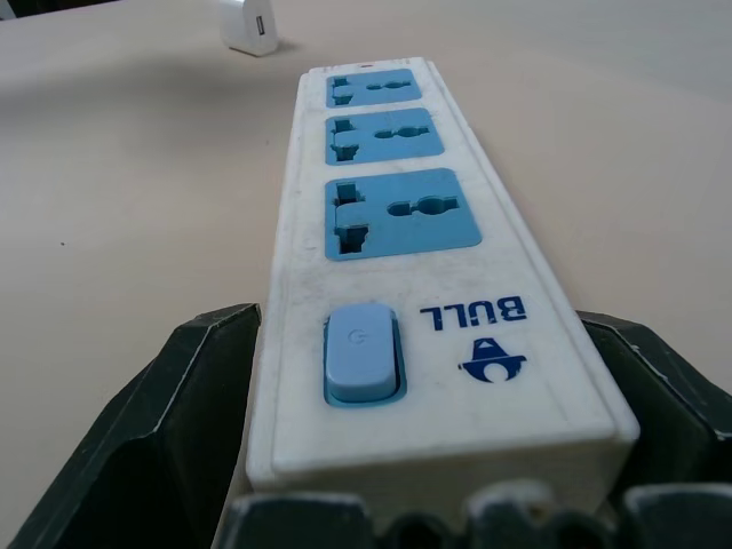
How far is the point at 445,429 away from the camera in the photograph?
6.3 cm

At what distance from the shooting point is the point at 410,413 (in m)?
0.065

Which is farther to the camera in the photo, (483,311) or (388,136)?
(388,136)

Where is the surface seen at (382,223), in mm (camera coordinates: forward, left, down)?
(100, -5, -11)

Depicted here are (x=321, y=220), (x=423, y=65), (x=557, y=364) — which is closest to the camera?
(x=557, y=364)

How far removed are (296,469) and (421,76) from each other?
15.0cm

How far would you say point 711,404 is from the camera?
0.200 feet

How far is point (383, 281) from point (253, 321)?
0.032 m

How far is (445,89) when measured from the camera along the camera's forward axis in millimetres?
157

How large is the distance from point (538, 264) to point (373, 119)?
7.9 cm

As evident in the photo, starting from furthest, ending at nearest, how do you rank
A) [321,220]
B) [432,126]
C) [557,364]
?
[432,126]
[321,220]
[557,364]

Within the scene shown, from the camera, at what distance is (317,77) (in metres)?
0.176

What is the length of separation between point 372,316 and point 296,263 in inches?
0.97

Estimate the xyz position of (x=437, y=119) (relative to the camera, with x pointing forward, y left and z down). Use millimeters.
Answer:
(138, -24, -48)

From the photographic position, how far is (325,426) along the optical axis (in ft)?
0.212

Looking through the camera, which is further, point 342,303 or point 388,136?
point 388,136

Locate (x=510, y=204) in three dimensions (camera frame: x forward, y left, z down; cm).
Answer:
(10.2, -3.4, -1.6)

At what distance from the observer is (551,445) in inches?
2.40

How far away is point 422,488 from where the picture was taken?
2.53 inches

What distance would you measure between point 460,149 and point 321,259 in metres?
0.056

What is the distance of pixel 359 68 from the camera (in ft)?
0.588

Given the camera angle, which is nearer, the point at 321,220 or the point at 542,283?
the point at 542,283

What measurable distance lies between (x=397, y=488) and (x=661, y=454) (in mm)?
39
